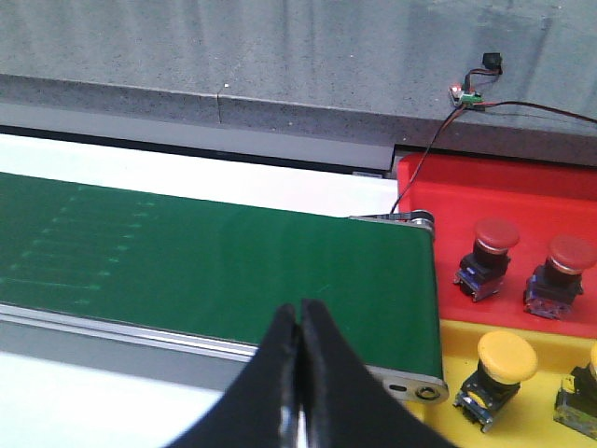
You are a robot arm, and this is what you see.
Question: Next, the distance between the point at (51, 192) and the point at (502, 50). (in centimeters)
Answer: 63.8

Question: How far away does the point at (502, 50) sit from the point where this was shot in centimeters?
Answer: 69.3

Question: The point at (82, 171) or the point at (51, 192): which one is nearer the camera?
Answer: point at (51, 192)

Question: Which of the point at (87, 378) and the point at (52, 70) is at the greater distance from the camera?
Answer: point at (52, 70)

